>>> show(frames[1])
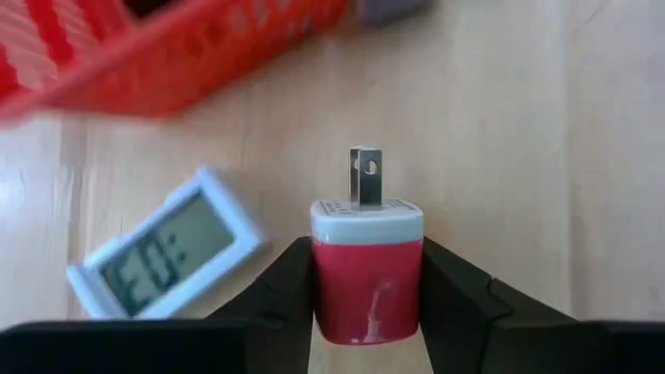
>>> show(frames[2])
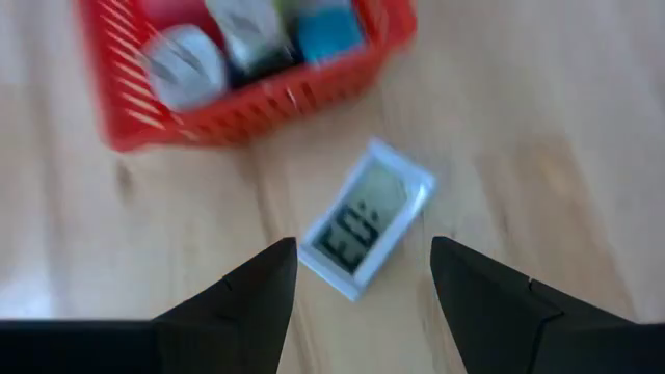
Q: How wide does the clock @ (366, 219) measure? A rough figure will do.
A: 3 centimetres
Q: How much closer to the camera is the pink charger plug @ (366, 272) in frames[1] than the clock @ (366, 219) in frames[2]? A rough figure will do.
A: 6 centimetres
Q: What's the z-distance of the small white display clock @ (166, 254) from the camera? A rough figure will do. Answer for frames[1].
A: 11 centimetres
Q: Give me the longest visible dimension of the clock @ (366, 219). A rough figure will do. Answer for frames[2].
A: 6 centimetres
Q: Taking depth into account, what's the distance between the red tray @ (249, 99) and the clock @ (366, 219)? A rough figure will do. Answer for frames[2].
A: 6 centimetres
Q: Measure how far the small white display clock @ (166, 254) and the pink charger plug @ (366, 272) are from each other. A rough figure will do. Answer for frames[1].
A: 7 centimetres
